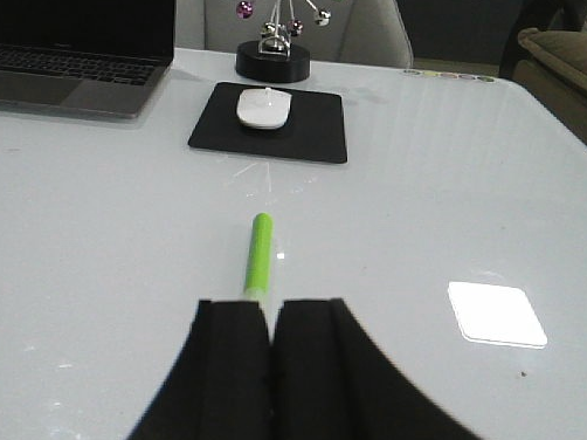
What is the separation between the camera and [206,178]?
52.2 centimetres

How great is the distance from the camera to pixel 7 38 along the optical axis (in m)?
0.761

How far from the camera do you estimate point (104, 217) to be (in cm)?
45.0

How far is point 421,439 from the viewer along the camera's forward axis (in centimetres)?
7.6

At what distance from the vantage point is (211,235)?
0.445m

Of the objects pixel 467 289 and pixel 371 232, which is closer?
pixel 467 289

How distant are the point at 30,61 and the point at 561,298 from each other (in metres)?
0.645

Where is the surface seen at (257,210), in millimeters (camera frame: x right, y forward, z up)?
(-30, 485, 8)

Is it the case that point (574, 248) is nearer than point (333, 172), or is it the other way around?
point (574, 248)

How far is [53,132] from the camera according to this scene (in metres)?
0.567

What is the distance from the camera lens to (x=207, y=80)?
2.459ft

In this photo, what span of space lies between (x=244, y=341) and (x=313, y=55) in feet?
3.148

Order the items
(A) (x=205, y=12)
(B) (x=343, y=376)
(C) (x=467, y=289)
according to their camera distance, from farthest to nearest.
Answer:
1. (A) (x=205, y=12)
2. (C) (x=467, y=289)
3. (B) (x=343, y=376)

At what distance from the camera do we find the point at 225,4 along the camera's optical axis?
99.2 cm

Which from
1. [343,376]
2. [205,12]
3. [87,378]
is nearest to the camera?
[343,376]

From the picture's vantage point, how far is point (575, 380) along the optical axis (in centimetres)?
36.0

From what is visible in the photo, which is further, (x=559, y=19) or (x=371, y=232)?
(x=559, y=19)

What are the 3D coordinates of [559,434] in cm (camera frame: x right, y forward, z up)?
(14.1, 32.5, -11.4)

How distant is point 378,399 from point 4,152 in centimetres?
52.6

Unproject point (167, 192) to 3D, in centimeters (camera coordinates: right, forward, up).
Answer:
(-10.9, 49.2, 2.4)

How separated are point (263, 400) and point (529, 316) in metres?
0.360

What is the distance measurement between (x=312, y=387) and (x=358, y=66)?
0.822 metres

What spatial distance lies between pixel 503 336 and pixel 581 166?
0.331 m
